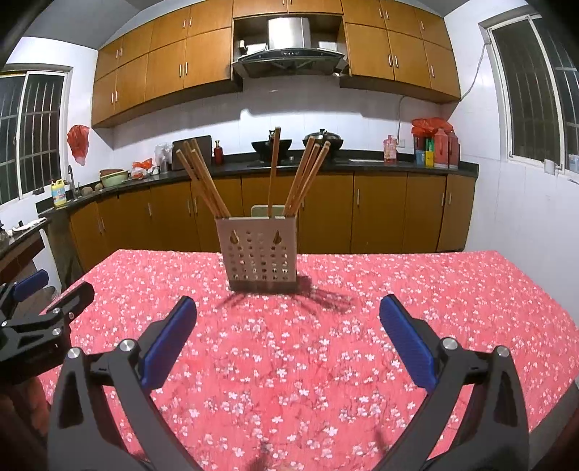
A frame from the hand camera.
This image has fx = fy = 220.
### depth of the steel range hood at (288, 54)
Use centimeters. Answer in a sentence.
In this image, the depth of the steel range hood at (288, 54) is roughly 121.4 cm.

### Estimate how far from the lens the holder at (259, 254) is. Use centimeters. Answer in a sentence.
The holder at (259, 254) is at a depth of 36.7 cm.

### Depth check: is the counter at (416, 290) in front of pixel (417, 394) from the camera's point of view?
no

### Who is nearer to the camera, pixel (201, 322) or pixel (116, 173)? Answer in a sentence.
When pixel (201, 322) and pixel (116, 173) are compared by distance to the camera, the closer is pixel (201, 322).

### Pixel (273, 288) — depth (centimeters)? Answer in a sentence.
The camera sees pixel (273, 288) at a depth of 39.3 cm.

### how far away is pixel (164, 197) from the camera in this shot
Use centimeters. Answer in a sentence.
Pixel (164, 197) appears at a camera distance of 148.0 cm.

